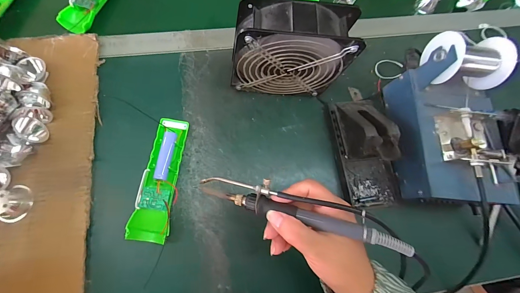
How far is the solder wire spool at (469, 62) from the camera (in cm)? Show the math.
Opposite edges: (421, 54), (516, 65)
True size parallel to the image plane ≈ 12.3 cm
Size in pixels = √((516 - 421)² + (65 - 54)²) = 96 px
Focal length ≈ 250 px
Distance = focal length · true size / size in pixels = 250 · 12.3 / 96 = 32.0 cm
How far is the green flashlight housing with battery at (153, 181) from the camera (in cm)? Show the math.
Opposite edges: (168, 118), (145, 241)
True size parallel to the image plane ≈ 17.1 cm
Size in pixels = √((168 - 145)² + (241 - 118)²) = 125 px
Distance = focal length · true size / size in pixels = 250 · 17.1 / 125 = 34.2 cm
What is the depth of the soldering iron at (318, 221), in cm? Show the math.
Opposite edges: (205, 178), (410, 256)
True size parallel to the image plane ≈ 21.6 cm
Size in pixels = √((410 - 205)² + (256 - 178)²) = 219 px
Distance = focal length · true size / size in pixels = 250 · 21.6 / 219 = 24.7 cm
